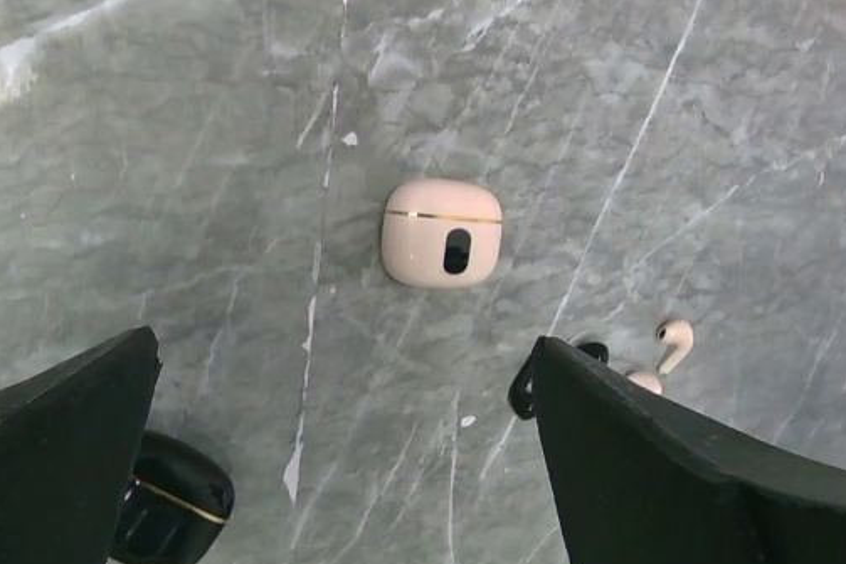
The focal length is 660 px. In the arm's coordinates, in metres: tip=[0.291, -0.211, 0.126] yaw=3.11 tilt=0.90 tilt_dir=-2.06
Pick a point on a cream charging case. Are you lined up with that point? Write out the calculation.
Cream charging case: pixel (443, 223)
Spot straight below the gripper: (208, 289)
Offset right in the image ≈ 0.087 m
Offset up in the image ≈ 0.026 m
Image right, in the arm's axes = (cos(yaw), sin(yaw)) = (cos(3.11), sin(3.11)) = (-1.000, 0.032)
Image up, in the arm's axes = (-sin(yaw), cos(yaw)) = (-0.032, -1.000)
Move = offset right × image right + offset up × image up = 0.087 × (-1.000, 0.032) + 0.026 × (-0.032, -1.000) = (-0.088, -0.023) m
Goal = tip + move = (0.291, -0.211) + (-0.088, -0.023) = (0.203, -0.234) m
Length of the move = √((-0.088)² + (-0.023)²) = 0.091 m
Lined up (within 0.02 m)? 0.091 ≥ 0.02, so no
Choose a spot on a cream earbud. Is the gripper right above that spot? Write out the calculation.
Cream earbud: pixel (678, 334)
Spot straight below the gripper: (208, 289)
Offset right in the image ≈ 0.250 m
Offset up in the image ≈ -0.035 m
Image right, in the arm's axes = (cos(yaw), sin(yaw)) = (cos(3.11), sin(3.11)) = (-1.000, 0.032)
Image up, in the arm's axes = (-sin(yaw), cos(yaw)) = (-0.032, -1.000)
Move = offset right × image right + offset up × image up = 0.250 × (-1.000, 0.032) + (-0.035) × (-0.032, -1.000) = (-0.249, 0.043) m
Goal = tip + move = (0.291, -0.211) + (-0.249, 0.043) = (0.042, -0.168) m
Length of the move = √((-0.249)² + 0.043²) = 0.253 m
Lined up (within 0.02 m)? 0.253 ≥ 0.02, so no
